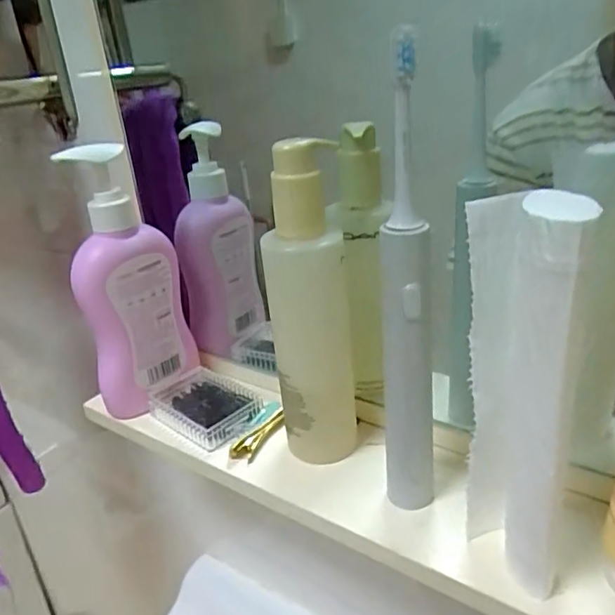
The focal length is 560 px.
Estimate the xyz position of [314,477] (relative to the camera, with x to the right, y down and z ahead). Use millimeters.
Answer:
(4, 108, 359)

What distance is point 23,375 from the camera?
3.026ft

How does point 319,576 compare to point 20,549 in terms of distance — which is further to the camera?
point 20,549

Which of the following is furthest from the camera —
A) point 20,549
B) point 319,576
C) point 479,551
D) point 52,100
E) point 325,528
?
point 20,549

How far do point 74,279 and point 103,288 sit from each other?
0.03 m

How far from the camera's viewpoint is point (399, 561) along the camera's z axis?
297 mm

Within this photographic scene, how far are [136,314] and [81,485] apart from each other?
0.86 m

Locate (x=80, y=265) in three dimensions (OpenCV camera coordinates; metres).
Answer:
(-0.159, -0.030, 0.391)

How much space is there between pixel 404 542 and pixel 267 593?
0.36 meters

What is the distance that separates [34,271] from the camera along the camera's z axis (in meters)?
0.80

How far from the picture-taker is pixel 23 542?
114.3cm

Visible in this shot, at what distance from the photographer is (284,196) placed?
0.31m

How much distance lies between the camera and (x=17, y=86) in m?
0.46

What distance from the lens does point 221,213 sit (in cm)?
46.9

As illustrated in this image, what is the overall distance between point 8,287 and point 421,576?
725 millimetres

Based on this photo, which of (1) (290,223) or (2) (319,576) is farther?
(2) (319,576)

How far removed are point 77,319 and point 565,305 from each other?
2.610ft

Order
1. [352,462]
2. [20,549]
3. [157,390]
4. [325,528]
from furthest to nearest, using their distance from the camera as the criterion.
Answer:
1. [20,549]
2. [157,390]
3. [352,462]
4. [325,528]

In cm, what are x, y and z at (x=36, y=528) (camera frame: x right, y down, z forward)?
(-54.9, 44.9, 113.7)

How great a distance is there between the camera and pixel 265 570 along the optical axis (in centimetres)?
60.6

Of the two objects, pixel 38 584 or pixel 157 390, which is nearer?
pixel 157 390

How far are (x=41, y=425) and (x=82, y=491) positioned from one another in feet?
0.64

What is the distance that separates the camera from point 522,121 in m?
0.71
